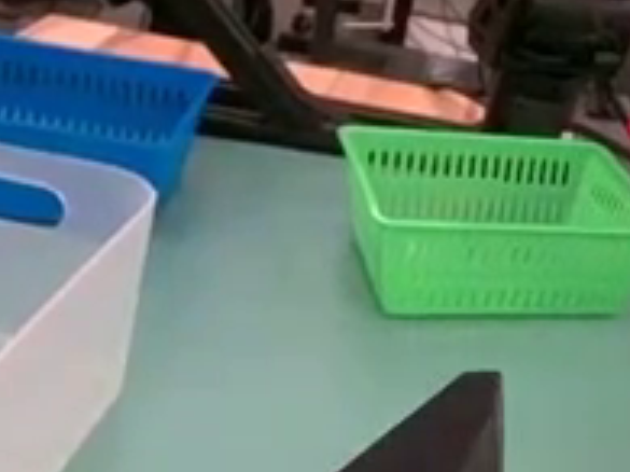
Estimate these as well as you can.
quick check: the spot at (547, 450) or the spot at (366, 208) closer to cam?
Answer: spot at (547, 450)
the spot at (1, 134) vs the spot at (621, 402), which is further away
Answer: spot at (1, 134)
Please tell me whether the spot at (557, 454) or the spot at (266, 289) is farther from the camera.
Answer: spot at (266, 289)
